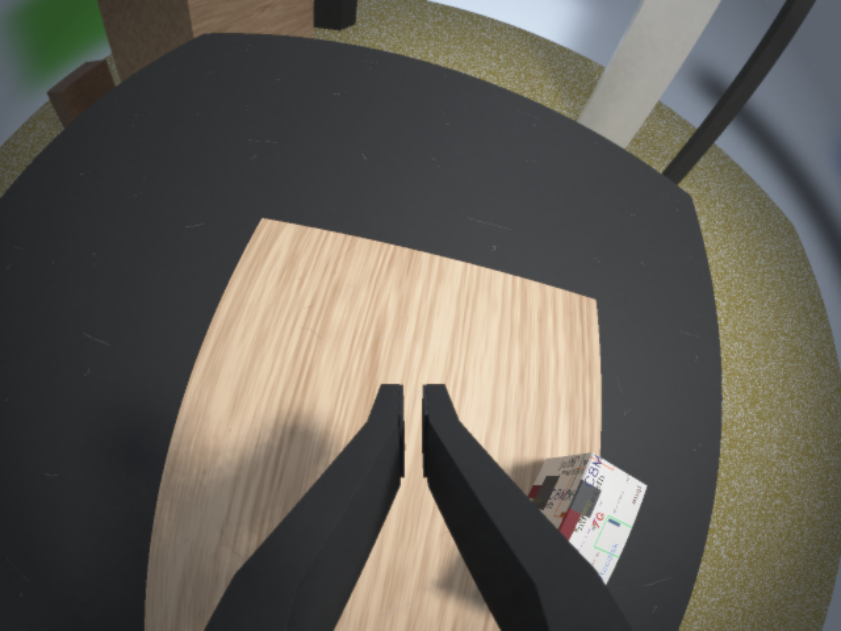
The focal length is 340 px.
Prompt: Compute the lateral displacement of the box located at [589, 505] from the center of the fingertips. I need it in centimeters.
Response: right by 7.2 cm

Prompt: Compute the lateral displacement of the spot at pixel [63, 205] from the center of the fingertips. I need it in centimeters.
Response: left by 32.7 cm

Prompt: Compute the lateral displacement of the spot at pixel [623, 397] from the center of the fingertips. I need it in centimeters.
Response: right by 13.5 cm

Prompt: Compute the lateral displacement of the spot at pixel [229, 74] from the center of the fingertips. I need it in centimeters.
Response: left by 21.7 cm

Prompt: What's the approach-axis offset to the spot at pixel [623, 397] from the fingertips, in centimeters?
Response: 7.2 cm

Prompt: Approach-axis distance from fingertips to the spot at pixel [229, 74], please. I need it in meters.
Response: 0.283 m

